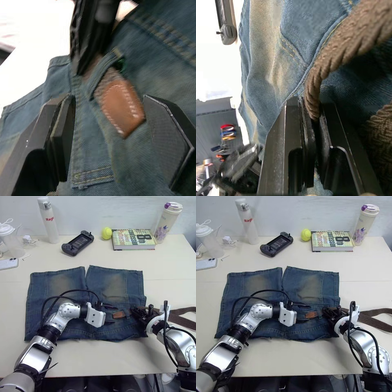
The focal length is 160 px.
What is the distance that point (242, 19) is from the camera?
25.5cm

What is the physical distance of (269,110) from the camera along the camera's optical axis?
20.5 centimetres

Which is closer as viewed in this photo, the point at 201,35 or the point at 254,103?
the point at 254,103

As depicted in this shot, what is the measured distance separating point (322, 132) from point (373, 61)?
39 mm

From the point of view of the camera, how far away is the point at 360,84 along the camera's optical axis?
0.08m

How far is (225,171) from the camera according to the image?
0.17 metres

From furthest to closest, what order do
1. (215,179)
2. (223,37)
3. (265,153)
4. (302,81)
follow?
(223,37), (215,179), (302,81), (265,153)

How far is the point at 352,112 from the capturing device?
0.276 feet

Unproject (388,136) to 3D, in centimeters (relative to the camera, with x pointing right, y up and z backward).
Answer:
(3.9, -1.6, -6.3)

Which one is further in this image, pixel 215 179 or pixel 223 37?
pixel 223 37

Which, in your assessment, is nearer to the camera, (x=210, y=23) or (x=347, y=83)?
(x=347, y=83)

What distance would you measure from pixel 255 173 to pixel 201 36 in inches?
22.27

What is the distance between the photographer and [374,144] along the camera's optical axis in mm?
69

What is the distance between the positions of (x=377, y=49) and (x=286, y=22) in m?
0.07

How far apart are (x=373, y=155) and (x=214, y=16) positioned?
2.233 feet

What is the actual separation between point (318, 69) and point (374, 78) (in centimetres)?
2.8

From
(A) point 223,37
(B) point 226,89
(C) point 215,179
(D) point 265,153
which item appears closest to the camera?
(D) point 265,153

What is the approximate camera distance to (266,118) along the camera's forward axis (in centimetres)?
21.3

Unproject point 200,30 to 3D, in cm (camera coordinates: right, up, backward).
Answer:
(-34.0, 24.7, -57.7)

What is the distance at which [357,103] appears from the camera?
8.1 cm

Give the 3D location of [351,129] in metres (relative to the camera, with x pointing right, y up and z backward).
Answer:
(0.024, -0.013, -0.064)

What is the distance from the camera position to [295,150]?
0.186 ft

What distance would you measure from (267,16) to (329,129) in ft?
0.46
